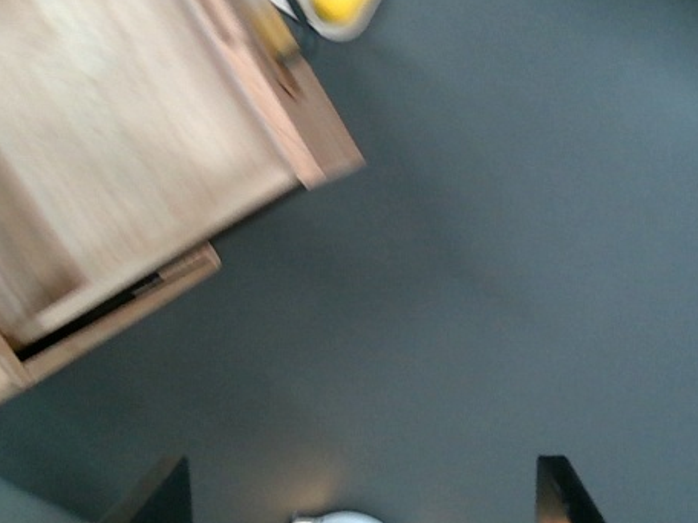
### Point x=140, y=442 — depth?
Estimated at 82.7 cm.

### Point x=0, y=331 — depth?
Estimated at 43.0 cm.

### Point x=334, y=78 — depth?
Estimated at 64.1 cm.

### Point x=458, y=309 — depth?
Estimated at 68.5 cm.

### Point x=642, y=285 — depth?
Estimated at 63.4 cm.

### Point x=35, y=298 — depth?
Estimated at 45.9 cm.

